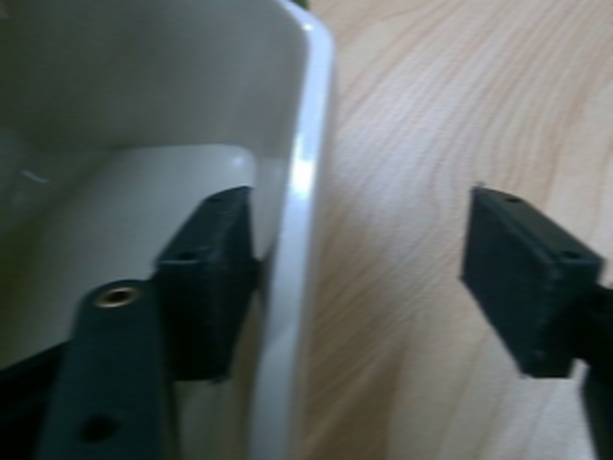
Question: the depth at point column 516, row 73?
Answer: 6.4 inches

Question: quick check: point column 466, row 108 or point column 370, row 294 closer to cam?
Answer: point column 370, row 294

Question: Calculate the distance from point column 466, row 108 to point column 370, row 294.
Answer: 3.3 inches

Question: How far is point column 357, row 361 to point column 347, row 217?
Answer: 2.0 inches

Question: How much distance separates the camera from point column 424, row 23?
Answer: 7.3 inches

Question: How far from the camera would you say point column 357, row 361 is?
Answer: 5.1 inches

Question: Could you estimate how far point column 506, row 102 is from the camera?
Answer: 6.2 inches

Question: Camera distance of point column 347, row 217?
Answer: 6.0 inches

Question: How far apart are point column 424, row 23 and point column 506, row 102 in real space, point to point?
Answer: 2.2 inches

